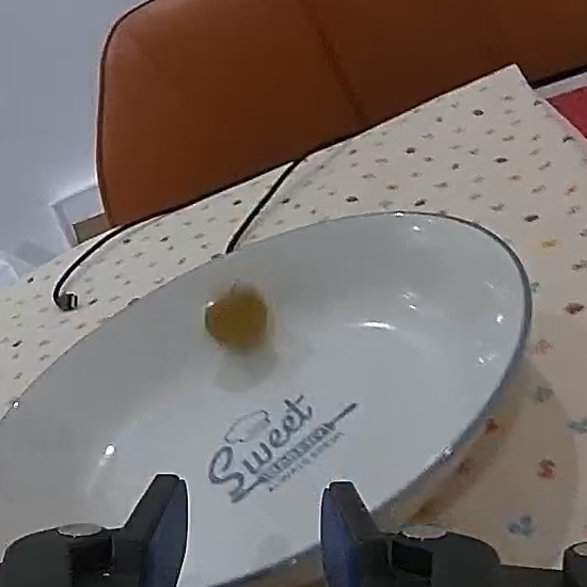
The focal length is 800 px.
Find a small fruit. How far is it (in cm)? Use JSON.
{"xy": [236, 317], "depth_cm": 33.5}
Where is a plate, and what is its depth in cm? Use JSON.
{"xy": [421, 296], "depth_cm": 29.6}
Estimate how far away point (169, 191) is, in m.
0.65
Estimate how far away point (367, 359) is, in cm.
29.9
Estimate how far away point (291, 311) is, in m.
0.34
